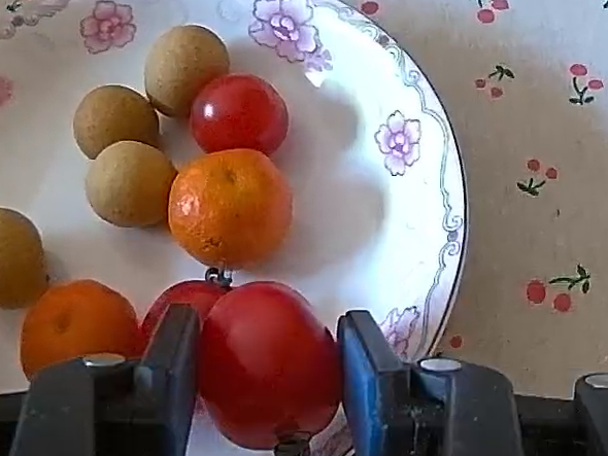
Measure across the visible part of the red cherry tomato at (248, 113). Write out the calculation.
Physical size ≈ 2.9 cm
Edge pixels: (191, 112), (288, 115)
Size in the image = √((288 - 191)² + (115 - 112)²) = 97 px
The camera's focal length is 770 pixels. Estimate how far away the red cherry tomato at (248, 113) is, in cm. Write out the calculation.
Distance from the camera = focal length · physical size / size in the image = 770 · 2.9 / 97 = 23.0 cm
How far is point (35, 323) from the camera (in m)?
0.19
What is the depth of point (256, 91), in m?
0.23
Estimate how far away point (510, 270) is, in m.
0.21
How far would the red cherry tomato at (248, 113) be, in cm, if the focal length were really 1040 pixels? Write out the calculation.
Distance from the camera = focal length · physical size / size in the image = 1040 · 2.9 / 97 = 31.1 cm
